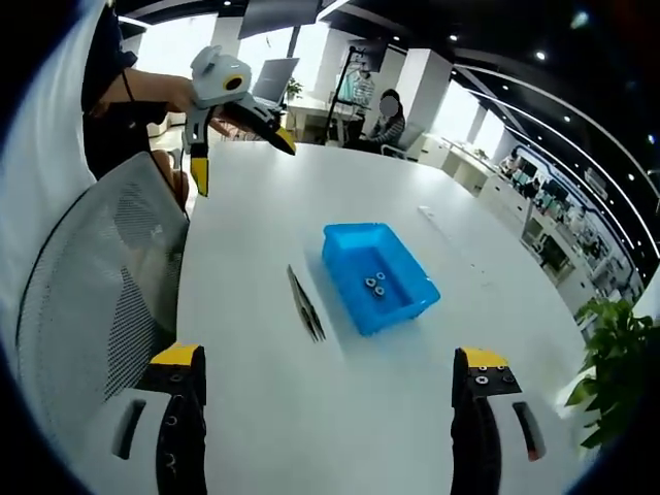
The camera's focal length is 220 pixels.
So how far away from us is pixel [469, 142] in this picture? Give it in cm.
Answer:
430.4 centimetres.
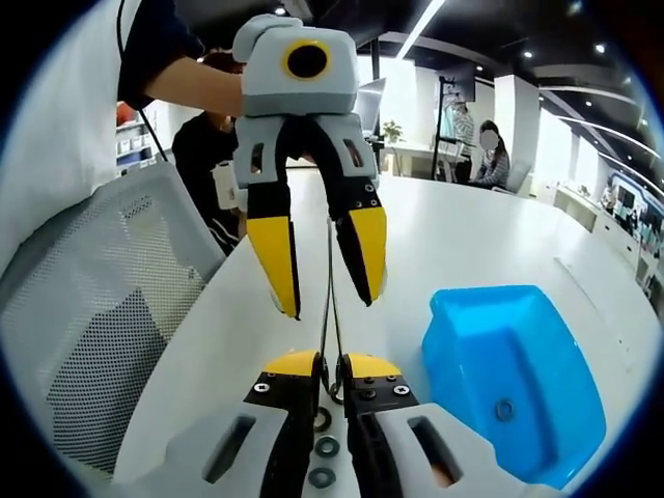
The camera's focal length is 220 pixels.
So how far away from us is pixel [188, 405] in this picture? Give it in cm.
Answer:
10.4 centimetres.
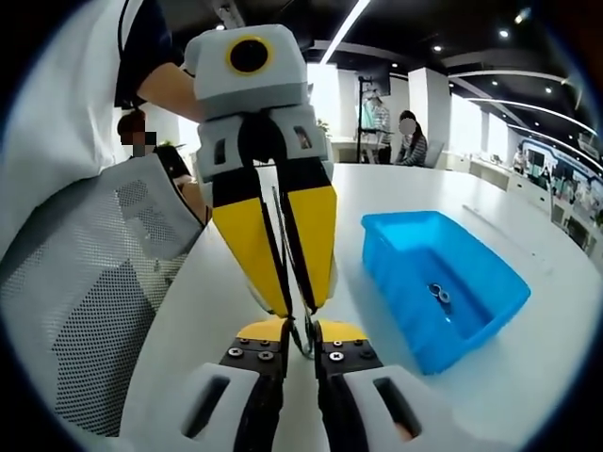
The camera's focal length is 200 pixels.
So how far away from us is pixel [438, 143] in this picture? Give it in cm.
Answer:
179.1 centimetres.
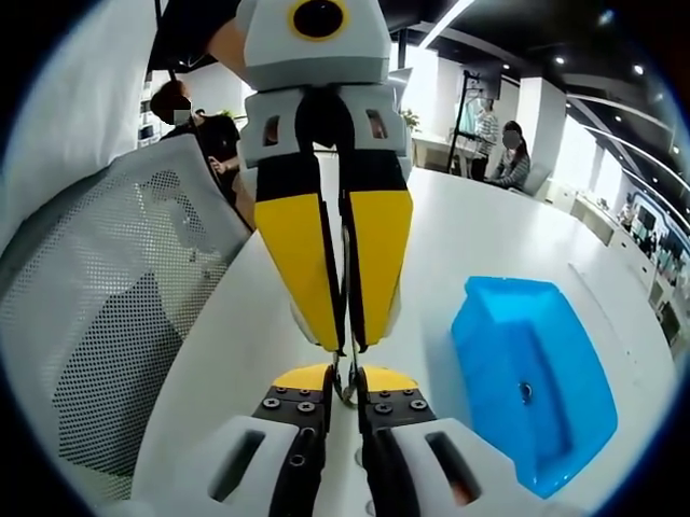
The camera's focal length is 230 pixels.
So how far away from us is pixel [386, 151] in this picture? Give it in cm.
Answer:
7.9 centimetres.
